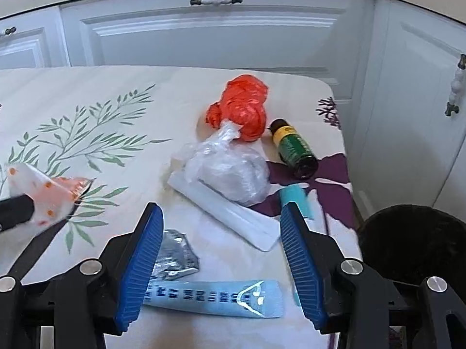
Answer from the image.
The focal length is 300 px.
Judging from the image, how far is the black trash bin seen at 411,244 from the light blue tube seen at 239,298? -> Roughly 44.5 centimeters.
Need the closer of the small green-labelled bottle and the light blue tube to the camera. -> The light blue tube.
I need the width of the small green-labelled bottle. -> Roughly 2.4 centimeters.
